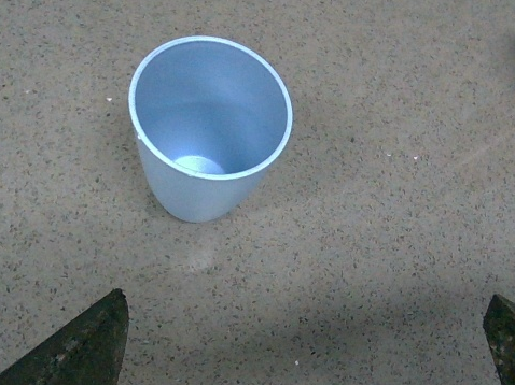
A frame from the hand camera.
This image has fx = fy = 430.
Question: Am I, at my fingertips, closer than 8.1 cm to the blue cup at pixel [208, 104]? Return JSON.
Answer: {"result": false}

